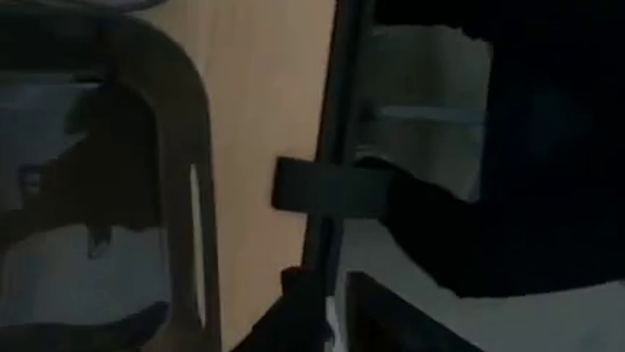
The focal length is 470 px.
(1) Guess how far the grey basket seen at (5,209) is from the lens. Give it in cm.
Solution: 19.3 cm, roughly.
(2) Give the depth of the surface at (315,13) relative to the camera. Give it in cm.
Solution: Roughly 24.0 cm from the viewpoint.
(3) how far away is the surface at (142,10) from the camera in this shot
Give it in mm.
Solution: The camera is 205 mm from the surface at (142,10).
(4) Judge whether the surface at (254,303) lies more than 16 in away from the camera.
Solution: No
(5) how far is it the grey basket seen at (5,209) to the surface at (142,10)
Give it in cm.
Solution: My estimate is 10.4 cm.
